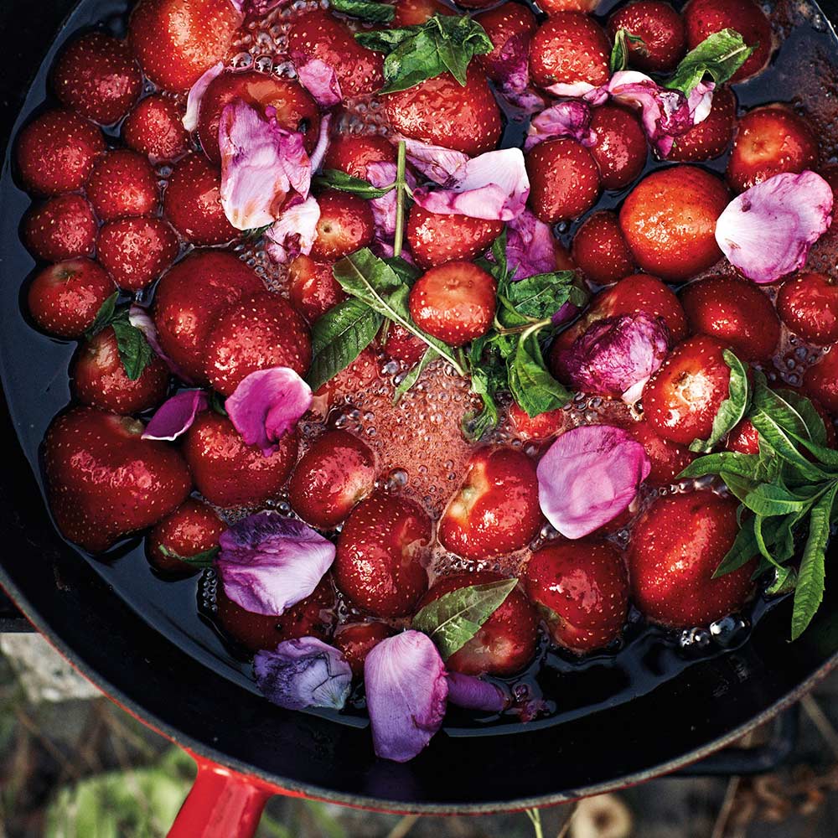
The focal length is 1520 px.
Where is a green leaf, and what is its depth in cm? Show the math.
Pixel: (461, 613)
Edges: (427, 635), (516, 579)
Apparent size = sqrt((516 - 427)^2 + (635 - 579)^2) = 105 px
Physical size: about 2.8 cm
Distance = focal length * physical size / apparent size = 1520 * 2.8 / 105 = 40.5 cm
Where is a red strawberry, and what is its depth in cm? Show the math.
Pixel: (109, 478)
Edges: (43, 447), (176, 508)
Apparent size = sqrt((176 - 43)^2 + (508 - 447)^2) = 146 px
Physical size: about 3.9 cm
Distance = focal length * physical size / apparent size = 1520 * 3.9 / 146 = 40.6 cm
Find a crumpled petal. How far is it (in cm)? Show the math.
Pixel: (404, 695)
Edges: (400, 762), (409, 631)
Apparent size = sqrt((409 - 400)^2 + (762 - 631)^2) = 131 px
Physical size: about 3.5 cm
Distance = focal length * physical size / apparent size = 1520 * 3.5 / 131 = 40.6 cm
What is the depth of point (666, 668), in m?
0.432
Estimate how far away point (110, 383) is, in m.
0.413
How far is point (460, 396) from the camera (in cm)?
42.7
